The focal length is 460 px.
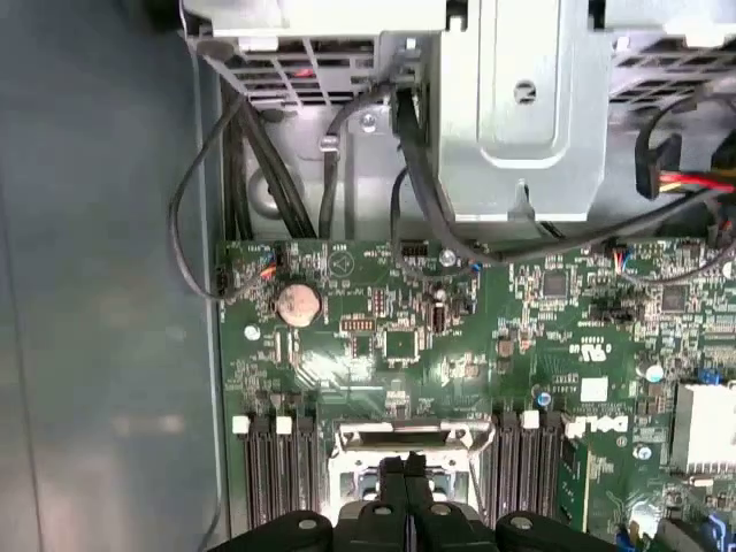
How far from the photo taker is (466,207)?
133mm

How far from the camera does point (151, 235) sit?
161 mm

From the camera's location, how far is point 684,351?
0.220m

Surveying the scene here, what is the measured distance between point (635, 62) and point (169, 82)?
169 mm

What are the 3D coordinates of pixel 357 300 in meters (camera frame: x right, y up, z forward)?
(-0.004, -0.009, 0.218)

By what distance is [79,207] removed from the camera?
122mm

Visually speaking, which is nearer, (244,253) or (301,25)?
(301,25)

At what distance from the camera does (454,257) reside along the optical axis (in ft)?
0.699

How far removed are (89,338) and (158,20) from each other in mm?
119

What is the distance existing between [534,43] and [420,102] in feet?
0.137

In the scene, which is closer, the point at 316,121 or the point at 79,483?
the point at 79,483

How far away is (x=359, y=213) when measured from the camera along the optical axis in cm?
22.7

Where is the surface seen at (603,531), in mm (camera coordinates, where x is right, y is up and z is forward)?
(123, -129, 234)

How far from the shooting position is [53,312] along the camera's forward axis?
0.362 ft

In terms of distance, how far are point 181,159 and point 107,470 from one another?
118 mm

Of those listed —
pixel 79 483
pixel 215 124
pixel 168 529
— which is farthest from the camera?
pixel 215 124

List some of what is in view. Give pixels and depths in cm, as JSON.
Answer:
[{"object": "green circuit board", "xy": [507, 312], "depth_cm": 21.9}]

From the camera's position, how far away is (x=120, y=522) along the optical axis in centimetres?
13.8
